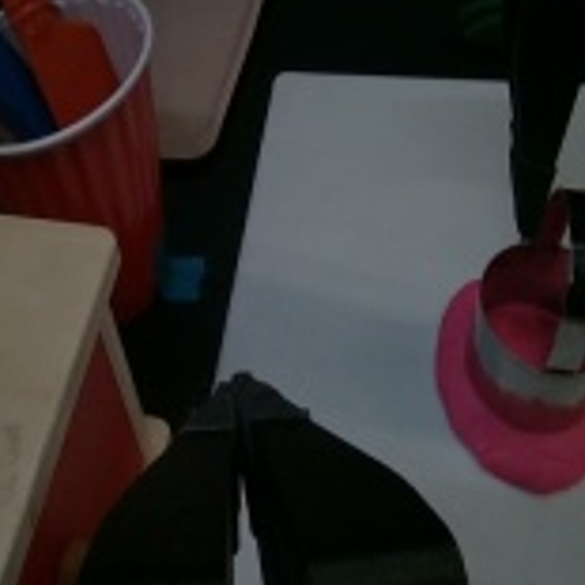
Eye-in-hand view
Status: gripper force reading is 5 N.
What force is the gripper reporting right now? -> The gripper is reporting 5 N.
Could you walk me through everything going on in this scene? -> A round metal cutter is resting on a flattened piece of pink dough on a white board, with a dark gripper reaching in from the bottom and another dark shape behind the cutter. To the left are a red cup holding blue and orange-red items and a pale wooden object with red sides. The surface underneath is dark and the lighting is dim.
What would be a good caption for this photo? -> A metal cutter on pink dough beside a robot's dark gripper.
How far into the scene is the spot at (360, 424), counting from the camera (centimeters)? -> 27.0 cm
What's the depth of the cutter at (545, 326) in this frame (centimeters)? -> 22.8 cm
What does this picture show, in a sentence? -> It shows a dim tabletop where a round metal cutter sits on pink dough on a white board, near a red cup and a wooden object.
